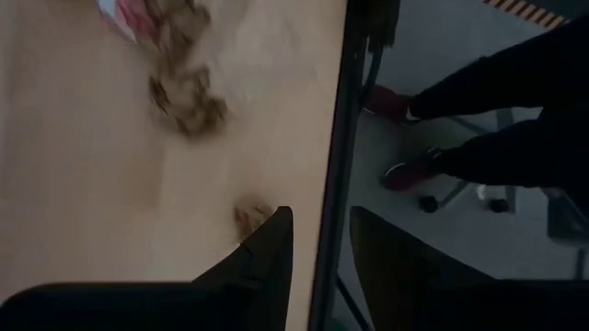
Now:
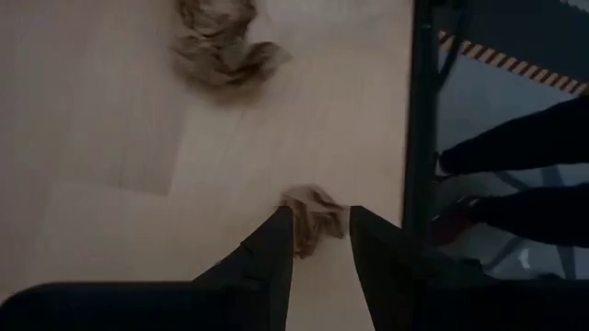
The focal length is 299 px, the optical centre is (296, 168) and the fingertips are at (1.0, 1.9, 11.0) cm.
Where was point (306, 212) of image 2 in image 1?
[249, 219]
